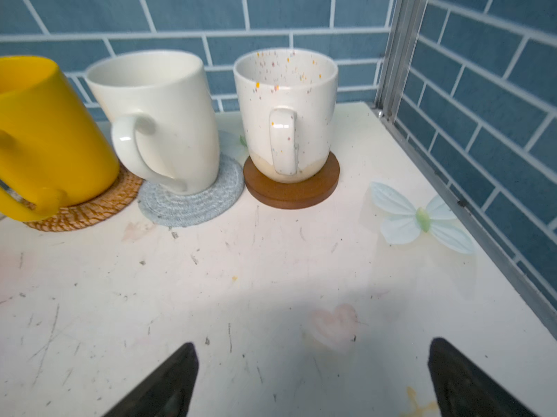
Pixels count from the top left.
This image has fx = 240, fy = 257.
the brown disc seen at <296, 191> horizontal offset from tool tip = left 1.1 cm
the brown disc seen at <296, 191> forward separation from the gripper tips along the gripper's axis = 16.7 cm
